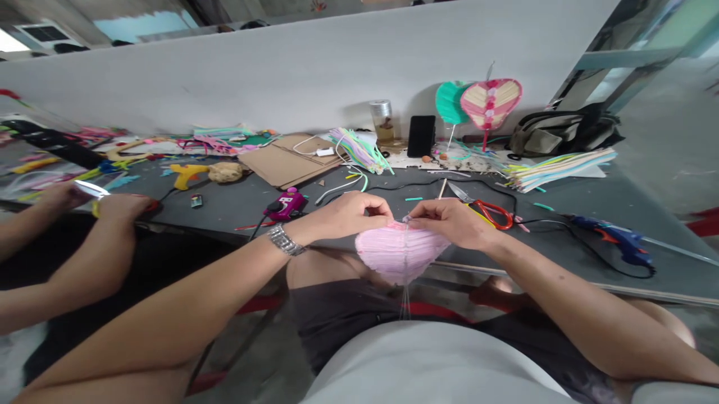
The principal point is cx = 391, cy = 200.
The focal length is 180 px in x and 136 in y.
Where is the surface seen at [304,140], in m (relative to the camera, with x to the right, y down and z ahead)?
(-0.343, -0.318, 0.725)

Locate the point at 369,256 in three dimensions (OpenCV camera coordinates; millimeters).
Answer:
(-34, 114, 280)

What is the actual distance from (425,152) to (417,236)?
1.379 feet

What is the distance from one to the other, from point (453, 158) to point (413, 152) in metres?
0.132

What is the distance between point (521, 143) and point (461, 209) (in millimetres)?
481

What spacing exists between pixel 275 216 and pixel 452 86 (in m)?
0.667

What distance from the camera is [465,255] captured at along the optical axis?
34.3 centimetres

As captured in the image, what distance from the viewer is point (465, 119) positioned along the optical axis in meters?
0.558

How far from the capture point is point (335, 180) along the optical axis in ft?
1.868

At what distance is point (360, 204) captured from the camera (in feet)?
0.769

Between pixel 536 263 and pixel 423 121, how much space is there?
558mm

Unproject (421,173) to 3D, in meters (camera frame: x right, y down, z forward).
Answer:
(0.091, -0.111, 0.558)

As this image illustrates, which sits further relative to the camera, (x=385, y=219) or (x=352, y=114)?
(x=352, y=114)

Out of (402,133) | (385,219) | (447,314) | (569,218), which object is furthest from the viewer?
(402,133)

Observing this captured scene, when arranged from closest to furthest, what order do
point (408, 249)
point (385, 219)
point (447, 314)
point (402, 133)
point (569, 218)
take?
1. point (385, 219)
2. point (408, 249)
3. point (569, 218)
4. point (447, 314)
5. point (402, 133)

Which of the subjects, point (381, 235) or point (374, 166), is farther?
point (374, 166)

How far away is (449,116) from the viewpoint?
555 mm

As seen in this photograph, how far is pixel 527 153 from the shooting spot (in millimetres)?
553

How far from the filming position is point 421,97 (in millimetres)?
551

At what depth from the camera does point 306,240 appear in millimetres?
212

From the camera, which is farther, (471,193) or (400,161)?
(400,161)

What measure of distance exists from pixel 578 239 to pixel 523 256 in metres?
0.269

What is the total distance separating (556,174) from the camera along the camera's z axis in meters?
0.465
